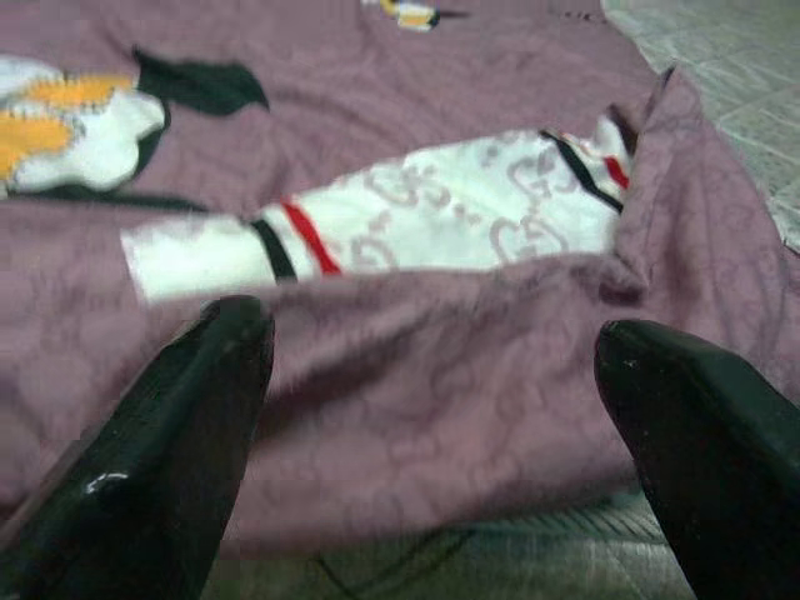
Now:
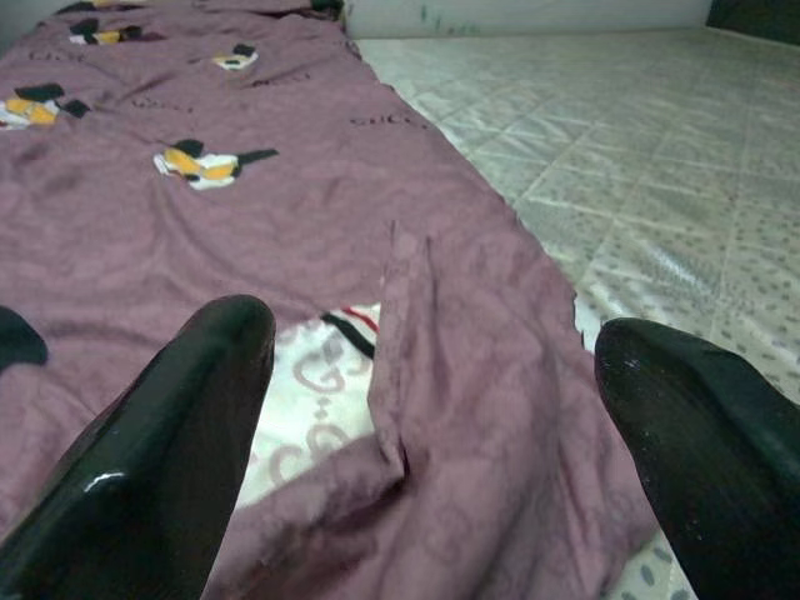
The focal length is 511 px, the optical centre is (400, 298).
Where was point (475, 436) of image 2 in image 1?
[701, 245]
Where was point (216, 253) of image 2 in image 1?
[419, 77]
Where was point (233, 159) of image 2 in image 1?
[429, 11]
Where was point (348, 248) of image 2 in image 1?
[541, 109]
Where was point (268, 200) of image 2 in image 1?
[465, 51]
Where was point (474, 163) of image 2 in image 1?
hidden
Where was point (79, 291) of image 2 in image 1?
[297, 72]
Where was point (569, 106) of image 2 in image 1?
[774, 60]
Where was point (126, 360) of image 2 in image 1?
[341, 133]
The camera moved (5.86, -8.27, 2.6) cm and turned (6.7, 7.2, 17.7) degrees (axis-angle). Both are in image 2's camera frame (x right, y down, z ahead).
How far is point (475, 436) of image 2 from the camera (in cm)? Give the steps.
In image 1: (701, 245)
Lens distortion: small
With the camera's turn undone = (701, 245) rotated by (-6.7, -7.2, -17.7) degrees = (599, 232)
Parallax in y = 232 - 436 = -204 px
Pixels from centre = 232 - 298 = -66 px
Depth = (focal length × move down - pixels from centre × move ahead) / parallax = (511 × (-8.27) - (-66) × 2.6) / (-204) = (-4225.97 - (-171.6)) / (-204) = -4054.37 / (-204) = 19.9 cm
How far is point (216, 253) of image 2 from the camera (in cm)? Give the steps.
In image 1: (419, 77)
Lens distortion: small
With the camera's turn undone = (419, 77) rotated by (-6.7, -7.2, -17.7) degrees = (299, 156)
Parallax in y = 156 - 253 = -97 px
Pixels from centre = 156 - 298 = -142 px
Depth = (focal length × move down - pixels from centre × move ahead) / parallax = (511 × (-8.27) - (-142) × 2.6) / (-97) = (-4225.97 - (-369.2)) / (-97) = -3856.77 / (-97) = 39.8 cm
